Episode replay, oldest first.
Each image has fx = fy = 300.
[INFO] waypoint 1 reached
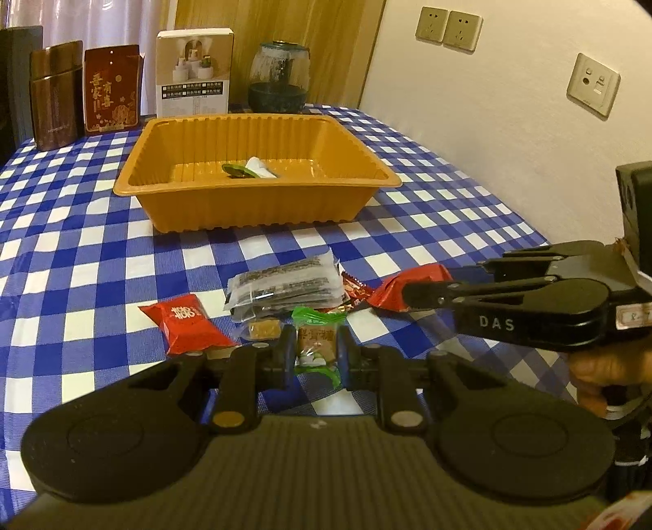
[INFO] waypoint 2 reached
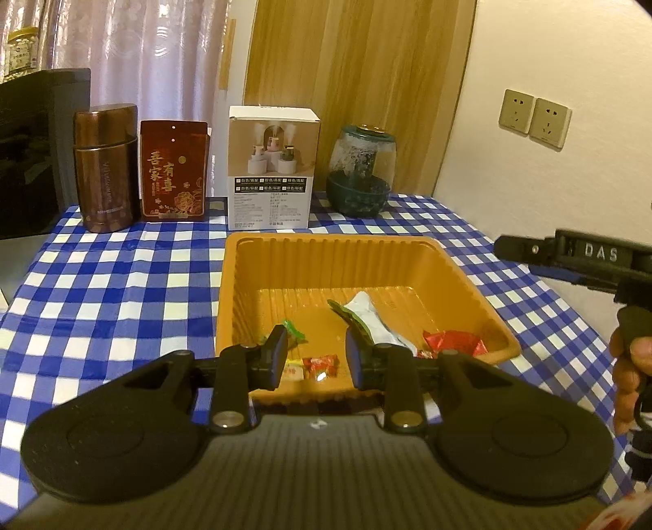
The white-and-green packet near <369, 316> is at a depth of 12 inches.
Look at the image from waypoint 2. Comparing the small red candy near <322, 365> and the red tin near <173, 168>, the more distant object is the red tin.
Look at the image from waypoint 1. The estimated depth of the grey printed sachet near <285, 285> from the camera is 8 inches.
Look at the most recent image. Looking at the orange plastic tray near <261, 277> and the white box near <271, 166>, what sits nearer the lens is the orange plastic tray.
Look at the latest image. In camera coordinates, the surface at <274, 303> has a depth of 14 inches.
